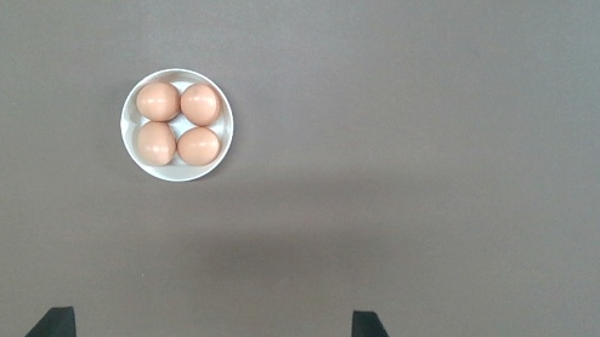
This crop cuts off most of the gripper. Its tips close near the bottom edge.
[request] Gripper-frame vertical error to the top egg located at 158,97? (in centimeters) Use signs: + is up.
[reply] 7.7
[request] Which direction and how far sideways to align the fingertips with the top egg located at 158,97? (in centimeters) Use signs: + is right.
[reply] -8.0
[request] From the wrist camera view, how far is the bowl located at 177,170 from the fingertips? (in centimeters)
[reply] 35.4
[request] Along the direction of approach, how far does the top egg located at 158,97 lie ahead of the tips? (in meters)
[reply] 0.334
